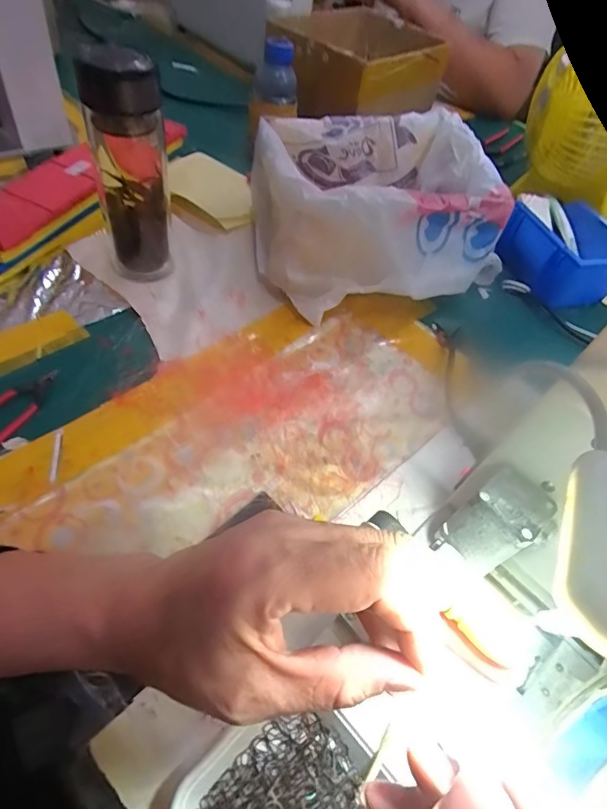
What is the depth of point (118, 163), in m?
0.42
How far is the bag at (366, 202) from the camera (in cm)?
54.7
